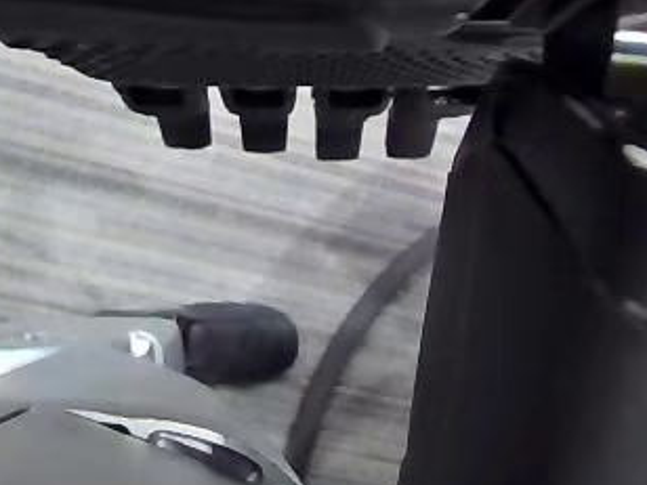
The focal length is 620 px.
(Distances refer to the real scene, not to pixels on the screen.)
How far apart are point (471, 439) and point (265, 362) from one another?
51.3 centimetres

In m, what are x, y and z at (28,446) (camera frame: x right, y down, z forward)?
(-0.064, 0.044, 0.137)

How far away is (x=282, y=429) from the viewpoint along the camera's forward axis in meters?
0.571

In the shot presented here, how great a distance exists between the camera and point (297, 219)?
0.587 m

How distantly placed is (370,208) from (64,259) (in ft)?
0.929

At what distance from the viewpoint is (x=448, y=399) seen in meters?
0.064

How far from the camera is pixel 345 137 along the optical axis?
0.130 m

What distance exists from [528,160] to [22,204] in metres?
0.562

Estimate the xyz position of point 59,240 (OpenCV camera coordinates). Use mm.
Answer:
(-232, -1, 543)

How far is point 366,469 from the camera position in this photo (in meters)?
0.585

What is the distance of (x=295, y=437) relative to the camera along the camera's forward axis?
0.573m

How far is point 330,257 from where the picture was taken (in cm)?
59.1

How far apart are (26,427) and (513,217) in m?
0.140

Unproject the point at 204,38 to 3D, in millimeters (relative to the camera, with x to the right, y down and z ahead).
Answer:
(-12, -21, 62)

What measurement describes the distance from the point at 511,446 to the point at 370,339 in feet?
1.799

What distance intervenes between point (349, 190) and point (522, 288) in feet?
1.807

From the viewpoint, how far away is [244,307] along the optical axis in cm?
56.6

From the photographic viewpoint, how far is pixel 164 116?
0.391 feet
